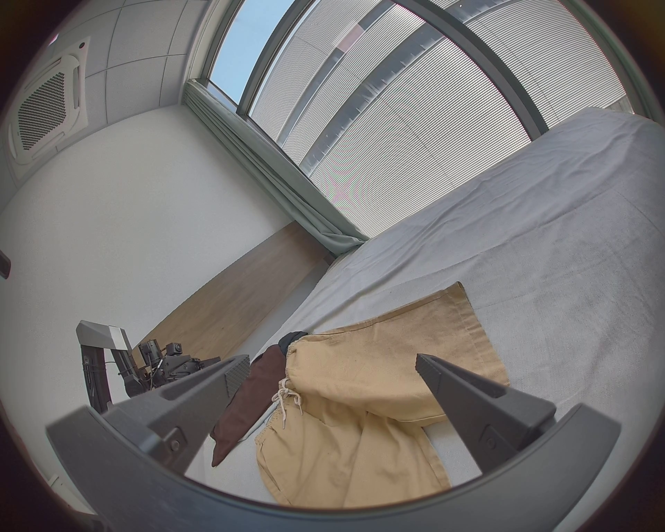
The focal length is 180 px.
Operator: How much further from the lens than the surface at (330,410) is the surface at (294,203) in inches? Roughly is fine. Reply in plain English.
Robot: Subtracting the depth of the surface at (330,410) from that of the surface at (294,203) gives 40 inches.
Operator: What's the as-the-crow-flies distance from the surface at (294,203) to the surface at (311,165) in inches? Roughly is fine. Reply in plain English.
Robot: The surface at (294,203) and the surface at (311,165) are 12 inches apart.
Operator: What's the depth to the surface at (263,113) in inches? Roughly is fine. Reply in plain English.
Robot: Along the camera's viewing axis, the surface at (263,113) is 45 inches out.
